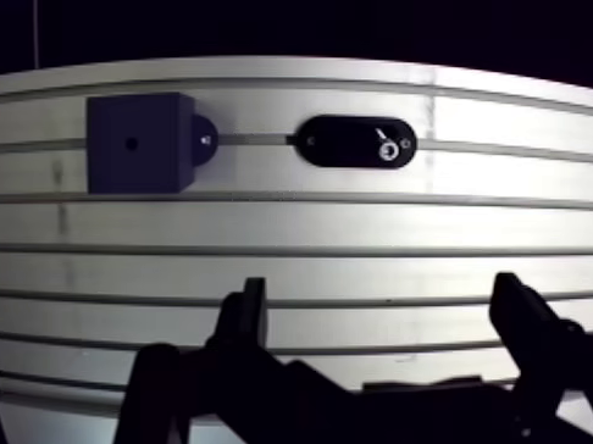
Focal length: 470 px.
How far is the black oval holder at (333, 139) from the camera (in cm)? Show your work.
Actual size ≈ 4.5 cm
Edges: (351, 168), (353, 116)
Size in the image = √((353 − 351)² + (168 − 116)²) = 52 px
Distance from the camera = focal length × actual size / size in the image = 470 × 4.5 / 52 = 40.7 cm
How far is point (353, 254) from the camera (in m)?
0.431
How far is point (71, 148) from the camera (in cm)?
39.7
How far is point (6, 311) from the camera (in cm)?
42.6
